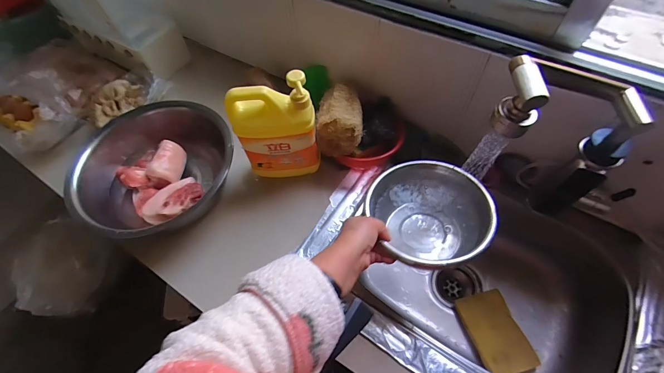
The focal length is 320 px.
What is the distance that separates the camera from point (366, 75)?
719 millimetres

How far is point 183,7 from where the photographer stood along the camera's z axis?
856 mm

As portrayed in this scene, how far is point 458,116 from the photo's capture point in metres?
0.65

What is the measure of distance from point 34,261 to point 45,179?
757 mm

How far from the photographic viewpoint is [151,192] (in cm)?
64.9

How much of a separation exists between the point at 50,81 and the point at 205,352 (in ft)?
2.94

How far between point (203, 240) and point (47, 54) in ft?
2.16

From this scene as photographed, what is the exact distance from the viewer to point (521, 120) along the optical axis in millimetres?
391

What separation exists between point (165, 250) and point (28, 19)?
81.3cm

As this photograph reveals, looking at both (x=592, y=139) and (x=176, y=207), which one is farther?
(x=176, y=207)

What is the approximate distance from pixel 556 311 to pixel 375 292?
370 mm

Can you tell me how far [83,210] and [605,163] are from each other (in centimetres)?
86.5

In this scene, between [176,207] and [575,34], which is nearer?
[575,34]

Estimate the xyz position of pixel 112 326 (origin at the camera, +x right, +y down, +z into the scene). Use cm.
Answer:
(-112.4, 71.7, 162.7)

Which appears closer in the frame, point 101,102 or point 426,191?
point 426,191

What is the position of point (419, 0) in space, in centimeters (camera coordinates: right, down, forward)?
(16.1, -34.2, 58.3)

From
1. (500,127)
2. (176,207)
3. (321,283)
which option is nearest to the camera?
(321,283)

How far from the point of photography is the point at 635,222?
1.911 ft

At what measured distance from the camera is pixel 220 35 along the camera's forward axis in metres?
0.88

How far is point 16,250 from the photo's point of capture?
1.23m

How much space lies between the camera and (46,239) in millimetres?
1267

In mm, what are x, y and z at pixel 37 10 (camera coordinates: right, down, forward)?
(-866, -517, 935)

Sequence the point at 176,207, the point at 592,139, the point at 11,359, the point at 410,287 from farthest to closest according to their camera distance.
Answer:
the point at 11,359 → the point at 410,287 → the point at 176,207 → the point at 592,139
